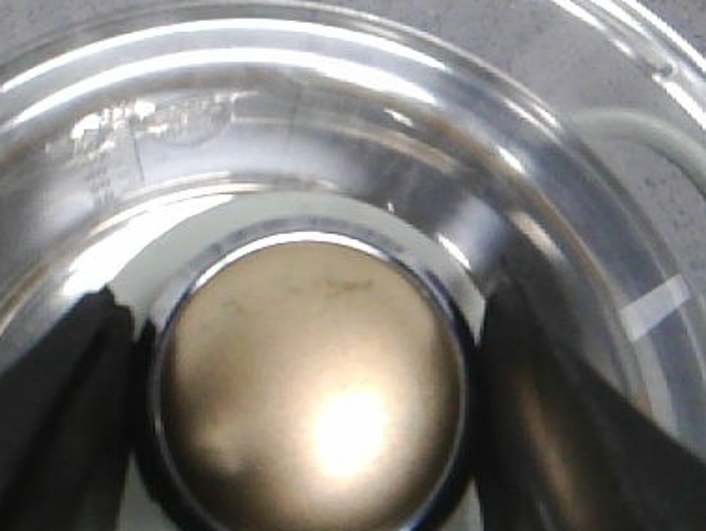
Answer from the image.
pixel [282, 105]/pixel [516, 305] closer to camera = pixel [516, 305]
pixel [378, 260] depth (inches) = 5
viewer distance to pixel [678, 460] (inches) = 3
